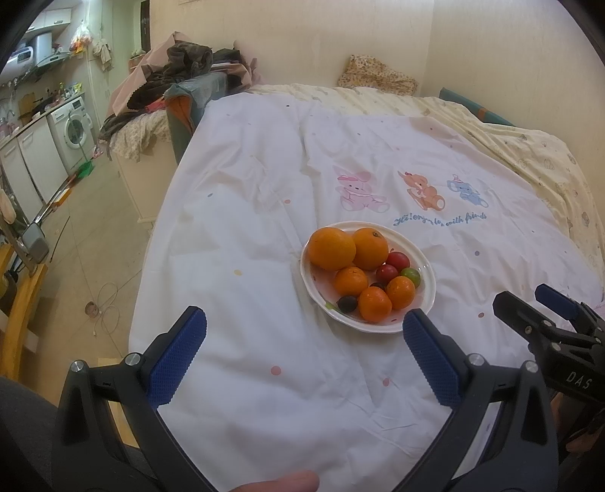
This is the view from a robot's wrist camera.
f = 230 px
Input: Depth of the spot at pixel column 467, row 173 minus depth of the spot at pixel column 383, row 352?
Output: Around 32.8 cm, I think.
Input: Of the spot at pixel column 419, row 354 and the spot at pixel column 302, row 398, which one is farther from the camera?
Output: The spot at pixel column 302, row 398 lies farther out.
Input: Please compute the straight-line distance between the spot at pixel column 383, row 352 and the spot at pixel column 302, row 398.
Output: roughly 10.9 cm
Input: From where this photo was taken, how far away is the spot at pixel column 376, row 427?
Output: The spot at pixel column 376, row 427 sits about 17.6 cm away.
Input: How far apart are the spot at pixel column 390, row 173 and the spot at pixel column 289, row 85 in real space, point to point?
Output: The distance is about 75.8 cm.
Input: Which is farther from the spot the photo was taken from, the spot at pixel column 289, row 85 or the spot at pixel column 390, row 173?
Output: I think the spot at pixel column 289, row 85.
